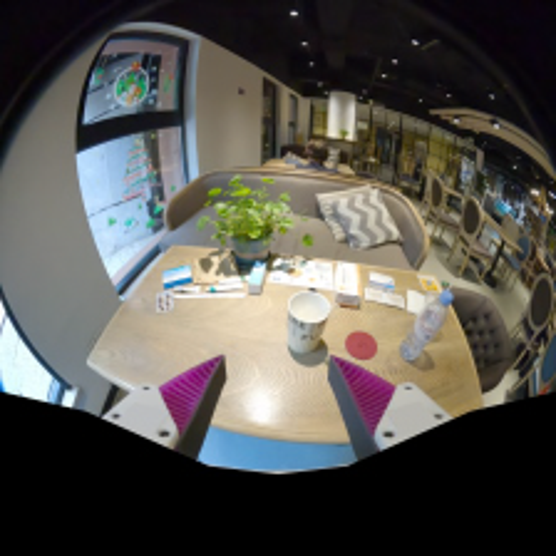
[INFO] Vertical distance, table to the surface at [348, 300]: 0.03 m
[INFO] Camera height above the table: 0.46 m
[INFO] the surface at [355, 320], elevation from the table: 0.00 m
